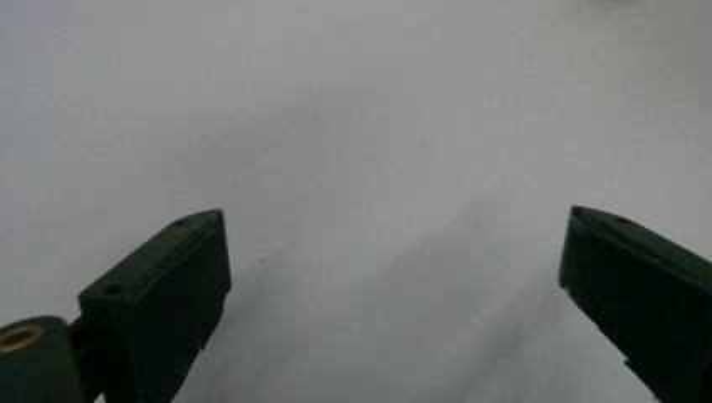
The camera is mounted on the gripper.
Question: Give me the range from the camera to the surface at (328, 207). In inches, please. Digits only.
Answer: 4.9

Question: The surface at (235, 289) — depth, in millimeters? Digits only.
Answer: 110

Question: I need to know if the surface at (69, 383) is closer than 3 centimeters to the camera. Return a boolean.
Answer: False

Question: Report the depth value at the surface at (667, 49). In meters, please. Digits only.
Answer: 0.180

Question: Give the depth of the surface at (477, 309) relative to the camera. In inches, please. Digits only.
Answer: 4.4

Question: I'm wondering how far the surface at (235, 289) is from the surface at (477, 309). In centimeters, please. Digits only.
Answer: 7.4

